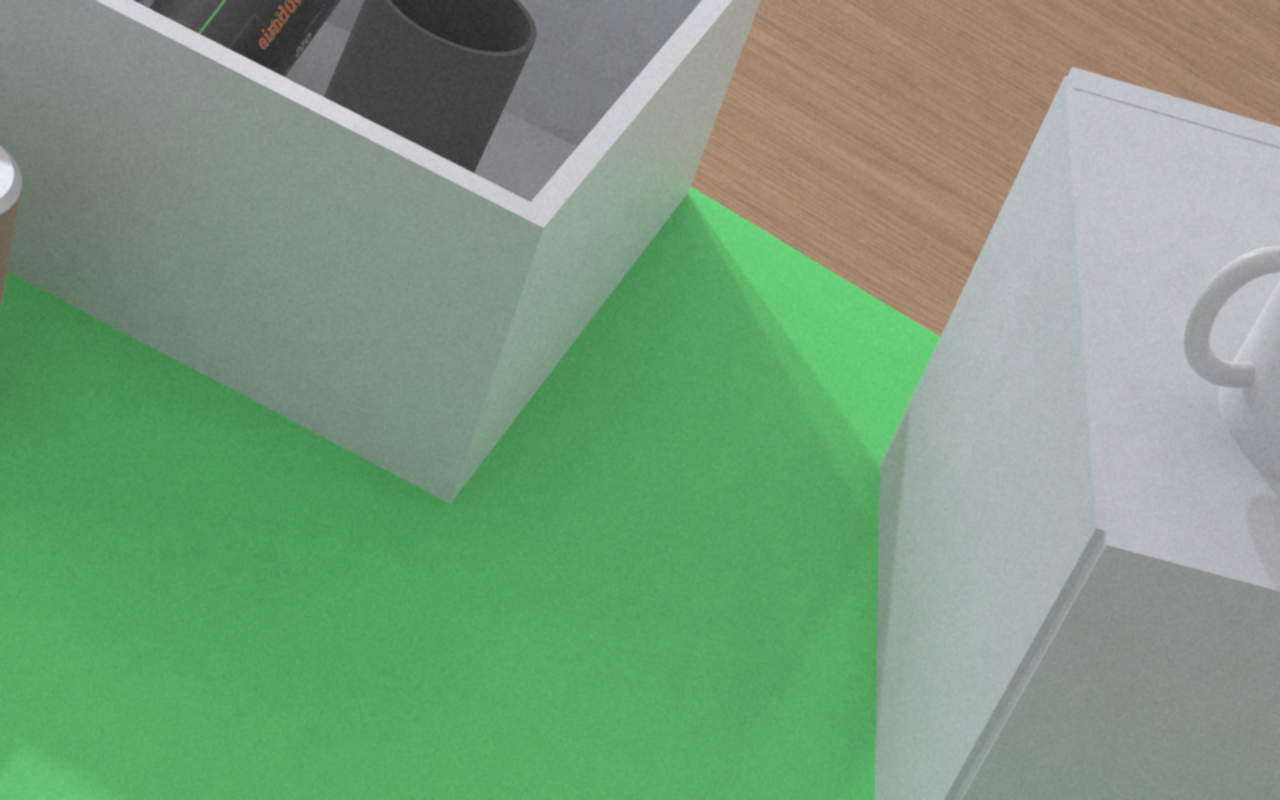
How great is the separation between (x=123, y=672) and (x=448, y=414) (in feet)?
0.637

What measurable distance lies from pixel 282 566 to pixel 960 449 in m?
0.306

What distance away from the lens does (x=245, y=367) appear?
1.296m

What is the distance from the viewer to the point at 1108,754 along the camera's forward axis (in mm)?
1087

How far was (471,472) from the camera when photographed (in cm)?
130.6

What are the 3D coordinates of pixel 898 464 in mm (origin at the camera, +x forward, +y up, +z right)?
(1359, -31, 126)

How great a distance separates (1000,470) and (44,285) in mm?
464

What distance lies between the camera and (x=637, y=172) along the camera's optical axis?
1336mm

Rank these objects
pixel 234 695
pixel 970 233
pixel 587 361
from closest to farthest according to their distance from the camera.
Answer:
pixel 234 695 < pixel 587 361 < pixel 970 233

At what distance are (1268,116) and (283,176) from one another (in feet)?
7.589

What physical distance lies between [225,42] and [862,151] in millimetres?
1750

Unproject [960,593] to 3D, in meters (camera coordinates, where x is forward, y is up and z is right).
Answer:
(1.182, -0.082, 0.136)

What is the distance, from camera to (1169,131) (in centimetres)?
123.1

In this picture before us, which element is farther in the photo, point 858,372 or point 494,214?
point 858,372

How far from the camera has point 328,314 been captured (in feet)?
4.125

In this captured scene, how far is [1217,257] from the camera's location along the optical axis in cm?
117.0

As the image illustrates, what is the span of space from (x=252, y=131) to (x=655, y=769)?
1.077ft

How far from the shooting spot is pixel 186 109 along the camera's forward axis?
122.4cm

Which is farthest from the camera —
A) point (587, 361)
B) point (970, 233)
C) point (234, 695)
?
point (970, 233)

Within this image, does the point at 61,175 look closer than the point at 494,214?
No

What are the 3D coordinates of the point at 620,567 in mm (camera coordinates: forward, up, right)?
(1294, -78, -9)

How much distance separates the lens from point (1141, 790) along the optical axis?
1099 mm
